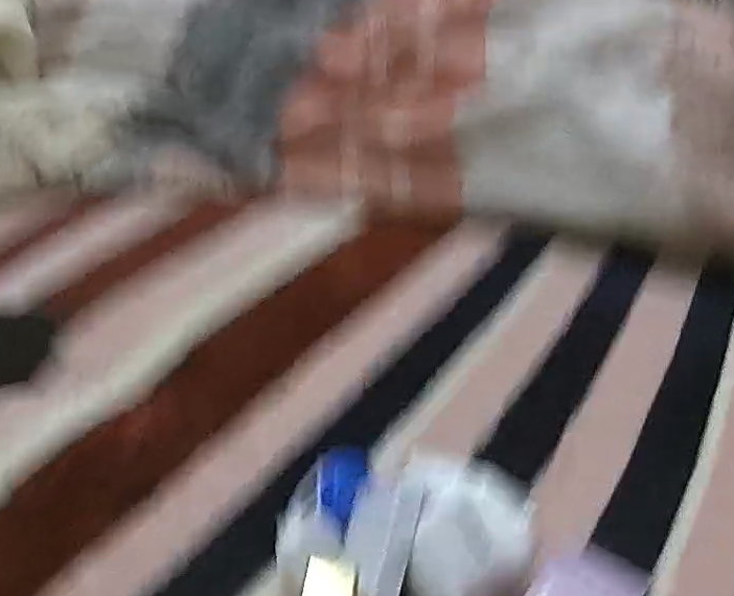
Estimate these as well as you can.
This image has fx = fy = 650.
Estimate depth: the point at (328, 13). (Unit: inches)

22.0 inches

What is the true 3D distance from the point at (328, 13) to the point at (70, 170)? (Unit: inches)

11.3 inches

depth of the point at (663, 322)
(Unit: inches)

14.5 inches

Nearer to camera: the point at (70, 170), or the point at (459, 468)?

the point at (459, 468)

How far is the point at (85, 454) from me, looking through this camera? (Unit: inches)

11.2 inches

